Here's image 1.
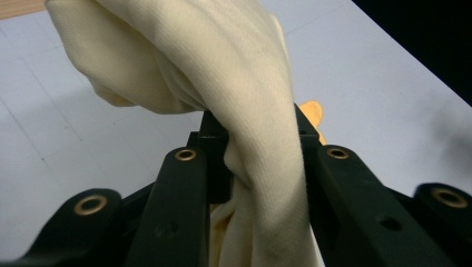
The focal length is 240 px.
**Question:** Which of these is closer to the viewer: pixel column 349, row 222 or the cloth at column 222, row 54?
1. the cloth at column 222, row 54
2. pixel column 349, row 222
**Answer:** 2. pixel column 349, row 222

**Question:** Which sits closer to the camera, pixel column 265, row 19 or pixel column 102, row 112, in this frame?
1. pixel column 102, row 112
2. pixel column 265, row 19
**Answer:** 2. pixel column 265, row 19

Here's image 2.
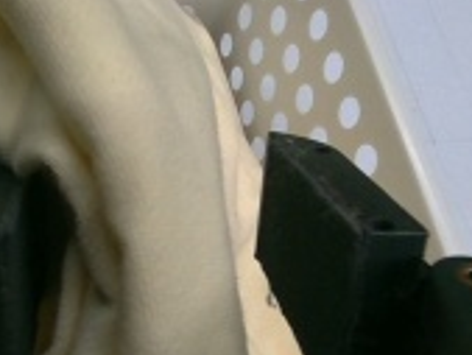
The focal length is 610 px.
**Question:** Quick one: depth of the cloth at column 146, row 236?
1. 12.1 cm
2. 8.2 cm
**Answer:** 2. 8.2 cm

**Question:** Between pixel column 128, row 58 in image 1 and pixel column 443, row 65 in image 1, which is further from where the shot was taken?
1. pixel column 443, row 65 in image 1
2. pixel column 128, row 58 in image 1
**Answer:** 1. pixel column 443, row 65 in image 1

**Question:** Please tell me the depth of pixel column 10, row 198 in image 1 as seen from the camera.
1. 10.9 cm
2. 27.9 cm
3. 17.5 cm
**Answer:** 3. 17.5 cm

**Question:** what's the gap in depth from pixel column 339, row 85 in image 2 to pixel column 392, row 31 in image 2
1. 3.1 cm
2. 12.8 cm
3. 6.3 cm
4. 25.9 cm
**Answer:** 2. 12.8 cm

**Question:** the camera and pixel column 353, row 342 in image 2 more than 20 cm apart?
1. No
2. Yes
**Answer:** 1. No

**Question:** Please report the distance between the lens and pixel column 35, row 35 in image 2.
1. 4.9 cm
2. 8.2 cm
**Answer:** 2. 8.2 cm

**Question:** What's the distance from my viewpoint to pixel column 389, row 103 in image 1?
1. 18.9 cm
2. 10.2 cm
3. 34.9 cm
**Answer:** 3. 34.9 cm

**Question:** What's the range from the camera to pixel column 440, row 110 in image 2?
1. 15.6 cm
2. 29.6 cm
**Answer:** 2. 29.6 cm

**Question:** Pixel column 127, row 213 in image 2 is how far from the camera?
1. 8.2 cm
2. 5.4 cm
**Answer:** 1. 8.2 cm

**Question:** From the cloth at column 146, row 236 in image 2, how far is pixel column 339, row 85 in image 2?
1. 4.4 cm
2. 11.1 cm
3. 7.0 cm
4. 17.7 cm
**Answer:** 2. 11.1 cm

